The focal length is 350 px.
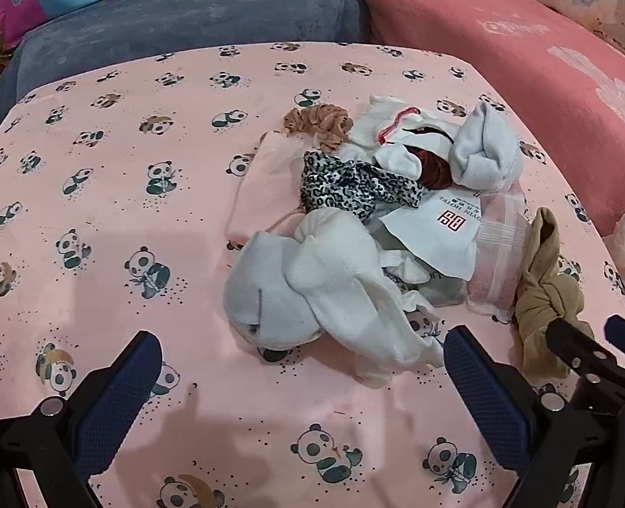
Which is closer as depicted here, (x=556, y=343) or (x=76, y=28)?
(x=556, y=343)

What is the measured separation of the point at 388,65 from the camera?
36.1cm

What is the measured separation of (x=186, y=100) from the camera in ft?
0.980

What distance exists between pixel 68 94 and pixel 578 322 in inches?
21.35

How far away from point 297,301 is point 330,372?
6.0 cm

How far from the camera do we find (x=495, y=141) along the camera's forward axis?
0.661 ft

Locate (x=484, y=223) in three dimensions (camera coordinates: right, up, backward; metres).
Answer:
(0.113, 0.019, -0.206)

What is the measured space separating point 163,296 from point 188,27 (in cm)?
47.5

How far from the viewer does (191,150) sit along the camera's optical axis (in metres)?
0.260

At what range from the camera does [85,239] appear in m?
0.211

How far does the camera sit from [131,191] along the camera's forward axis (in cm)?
23.4

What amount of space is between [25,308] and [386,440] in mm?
245

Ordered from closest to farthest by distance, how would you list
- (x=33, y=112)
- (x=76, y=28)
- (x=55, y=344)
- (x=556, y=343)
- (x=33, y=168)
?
(x=556, y=343) → (x=55, y=344) → (x=33, y=168) → (x=33, y=112) → (x=76, y=28)

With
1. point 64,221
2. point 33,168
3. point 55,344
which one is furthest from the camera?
point 33,168

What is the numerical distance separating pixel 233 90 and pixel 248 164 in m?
0.111

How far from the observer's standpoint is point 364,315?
14.5cm

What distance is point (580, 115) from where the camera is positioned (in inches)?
13.55

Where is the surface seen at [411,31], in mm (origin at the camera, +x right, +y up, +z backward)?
(186, 404, -520)

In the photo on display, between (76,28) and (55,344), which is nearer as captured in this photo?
(55,344)

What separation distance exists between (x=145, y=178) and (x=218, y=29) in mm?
386

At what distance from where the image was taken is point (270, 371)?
0.585 feet

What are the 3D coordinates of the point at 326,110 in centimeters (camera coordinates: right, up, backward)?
(1.2, 11.4, -26.0)

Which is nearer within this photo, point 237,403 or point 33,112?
point 237,403
